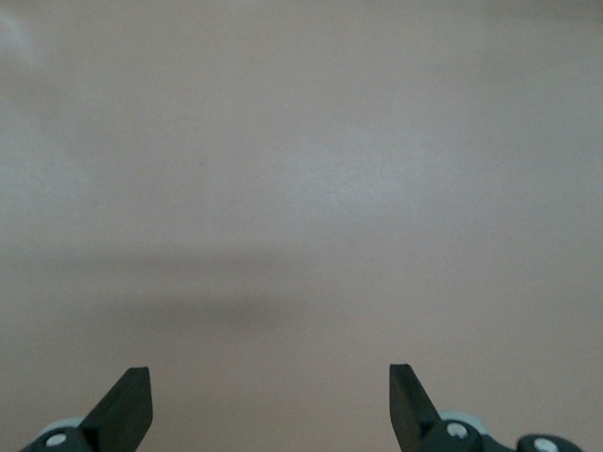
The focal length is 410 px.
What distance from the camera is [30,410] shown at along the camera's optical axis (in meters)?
0.644

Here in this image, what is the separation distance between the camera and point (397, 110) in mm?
636

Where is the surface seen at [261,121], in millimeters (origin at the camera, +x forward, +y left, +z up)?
(633, 62, 164)

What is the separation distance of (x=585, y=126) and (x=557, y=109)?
0.053m

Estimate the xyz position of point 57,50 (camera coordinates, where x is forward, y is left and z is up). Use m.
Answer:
(0.625, 0.383, 0.275)

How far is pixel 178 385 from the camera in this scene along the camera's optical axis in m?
0.646

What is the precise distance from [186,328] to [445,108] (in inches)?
21.15

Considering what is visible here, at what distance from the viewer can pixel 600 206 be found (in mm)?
645

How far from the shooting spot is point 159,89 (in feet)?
2.066

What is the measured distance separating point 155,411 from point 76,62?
568mm

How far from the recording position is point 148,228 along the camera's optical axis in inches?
25.08

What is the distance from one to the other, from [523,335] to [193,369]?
53.3 cm

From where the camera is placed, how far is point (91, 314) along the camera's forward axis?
64.0cm

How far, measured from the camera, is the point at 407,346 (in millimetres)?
649

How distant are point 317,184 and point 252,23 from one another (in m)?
0.270

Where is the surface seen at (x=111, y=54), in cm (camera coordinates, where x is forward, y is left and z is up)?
(62.7, 29.7, 27.0)

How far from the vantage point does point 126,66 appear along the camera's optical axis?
628 mm

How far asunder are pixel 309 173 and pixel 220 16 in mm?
282
